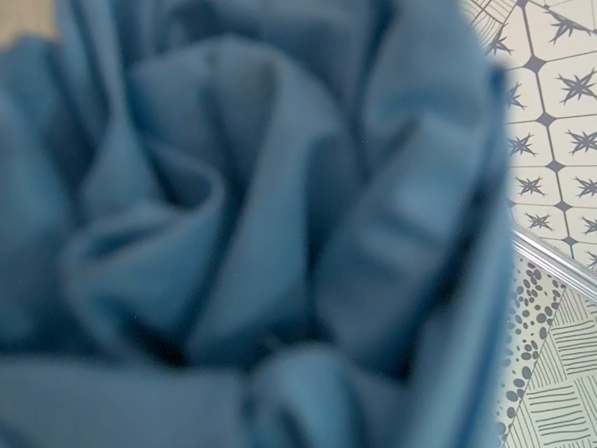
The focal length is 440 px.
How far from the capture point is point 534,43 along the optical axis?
0.537 meters

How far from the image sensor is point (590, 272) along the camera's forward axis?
0.813 metres

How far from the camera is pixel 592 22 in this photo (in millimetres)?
479

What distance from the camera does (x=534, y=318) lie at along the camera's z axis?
0.808 metres

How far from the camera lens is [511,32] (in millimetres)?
544

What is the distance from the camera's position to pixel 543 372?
2.545ft

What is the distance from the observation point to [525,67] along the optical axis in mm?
570

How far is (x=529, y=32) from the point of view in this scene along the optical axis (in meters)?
0.531

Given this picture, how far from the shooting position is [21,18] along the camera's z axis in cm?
21.3
